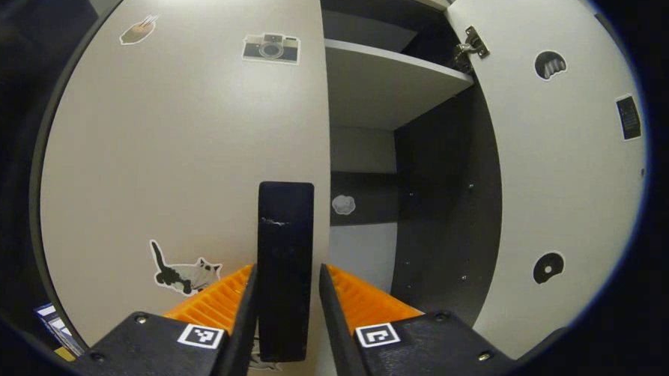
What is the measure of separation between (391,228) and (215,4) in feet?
1.806

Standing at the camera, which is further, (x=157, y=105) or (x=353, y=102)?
(x=353, y=102)

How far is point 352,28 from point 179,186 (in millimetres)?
421

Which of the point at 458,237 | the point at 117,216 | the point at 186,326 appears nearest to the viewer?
the point at 186,326

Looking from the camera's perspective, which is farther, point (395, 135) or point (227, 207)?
point (395, 135)

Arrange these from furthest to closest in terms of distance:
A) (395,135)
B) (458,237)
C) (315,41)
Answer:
(395,135), (458,237), (315,41)

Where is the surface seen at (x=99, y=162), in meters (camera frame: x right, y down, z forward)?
(-0.170, -0.014, 0.111)

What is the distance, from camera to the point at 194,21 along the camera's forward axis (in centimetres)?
14.2

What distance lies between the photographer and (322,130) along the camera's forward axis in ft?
0.557

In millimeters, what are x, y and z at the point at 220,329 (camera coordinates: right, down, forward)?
(-36, 60, 64)

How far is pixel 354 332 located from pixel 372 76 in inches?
12.12

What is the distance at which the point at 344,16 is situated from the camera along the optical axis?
31.1cm

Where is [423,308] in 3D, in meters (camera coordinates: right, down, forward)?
(0.184, 0.268, 0.391)

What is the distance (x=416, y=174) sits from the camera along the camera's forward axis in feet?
1.516

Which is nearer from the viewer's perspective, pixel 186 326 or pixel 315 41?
pixel 186 326

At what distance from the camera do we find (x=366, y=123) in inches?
18.93

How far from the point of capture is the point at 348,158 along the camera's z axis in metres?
0.506

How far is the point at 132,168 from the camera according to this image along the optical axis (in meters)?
0.123

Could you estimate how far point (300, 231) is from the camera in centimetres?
12.3

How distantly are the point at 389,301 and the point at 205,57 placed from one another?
0.226 m

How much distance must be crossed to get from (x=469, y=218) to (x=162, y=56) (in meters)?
0.430

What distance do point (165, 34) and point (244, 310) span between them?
25.0 centimetres

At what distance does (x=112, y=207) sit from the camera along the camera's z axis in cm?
11.5
